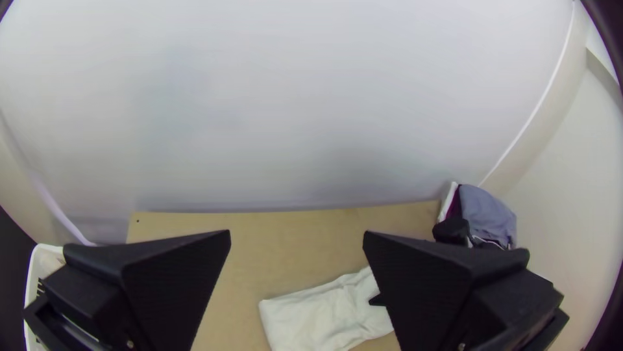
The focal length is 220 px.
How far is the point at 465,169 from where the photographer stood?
74.4 centimetres

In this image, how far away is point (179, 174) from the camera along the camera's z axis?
47.5cm

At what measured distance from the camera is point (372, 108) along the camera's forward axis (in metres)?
0.440

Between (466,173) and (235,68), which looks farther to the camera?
(466,173)

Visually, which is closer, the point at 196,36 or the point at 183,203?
the point at 196,36

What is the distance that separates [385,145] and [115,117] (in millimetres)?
624

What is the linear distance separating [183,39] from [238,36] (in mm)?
87

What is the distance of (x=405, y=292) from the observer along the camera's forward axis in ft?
0.219

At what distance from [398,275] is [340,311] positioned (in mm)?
433

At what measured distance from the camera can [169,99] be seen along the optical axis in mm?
335

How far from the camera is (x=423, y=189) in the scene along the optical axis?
30.14 inches

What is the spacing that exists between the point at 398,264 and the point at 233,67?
35.8cm

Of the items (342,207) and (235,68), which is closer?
(235,68)

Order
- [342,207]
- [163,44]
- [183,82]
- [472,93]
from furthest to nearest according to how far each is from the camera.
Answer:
1. [342,207]
2. [472,93]
3. [183,82]
4. [163,44]

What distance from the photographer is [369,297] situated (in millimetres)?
451

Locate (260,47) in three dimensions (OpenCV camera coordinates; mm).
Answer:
(-56, -208, 307)

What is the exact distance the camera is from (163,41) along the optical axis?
252mm

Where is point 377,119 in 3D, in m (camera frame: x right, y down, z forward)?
(0.182, -0.135, 0.466)

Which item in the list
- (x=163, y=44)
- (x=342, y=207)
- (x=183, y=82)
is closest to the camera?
(x=163, y=44)

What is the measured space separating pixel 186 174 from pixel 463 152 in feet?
2.888

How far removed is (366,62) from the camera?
14.02 inches

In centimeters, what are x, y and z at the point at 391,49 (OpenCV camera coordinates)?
(17.8, -24.2, 33.7)

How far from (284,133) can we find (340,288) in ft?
1.192
